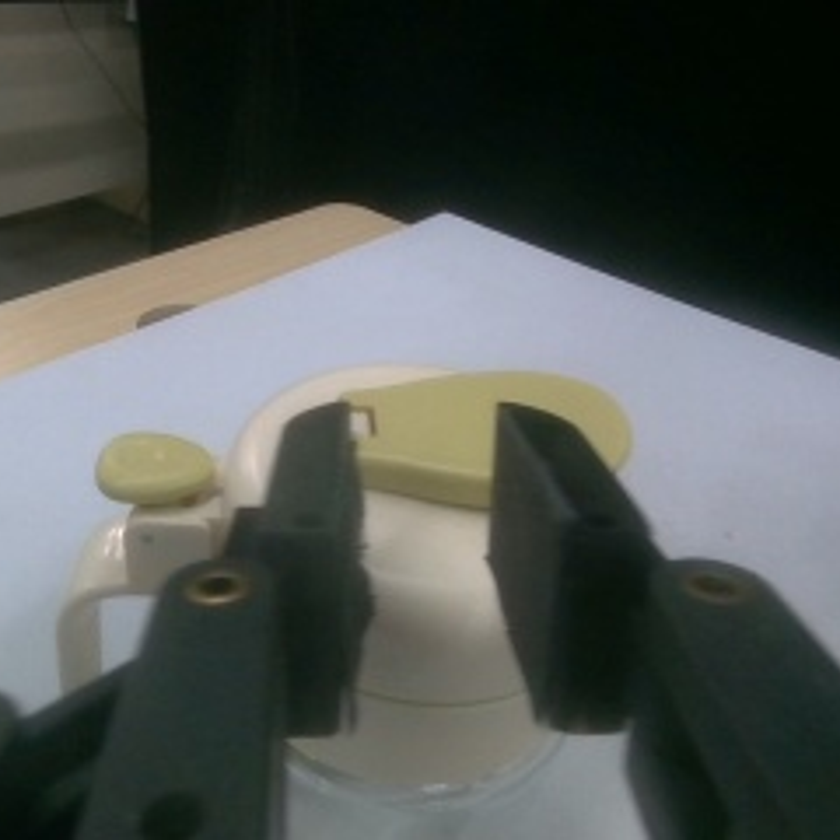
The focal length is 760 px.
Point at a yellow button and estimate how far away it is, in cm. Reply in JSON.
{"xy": [155, 467], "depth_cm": 14.0}
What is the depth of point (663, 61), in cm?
70.7
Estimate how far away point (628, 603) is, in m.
0.07
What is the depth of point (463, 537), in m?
0.11
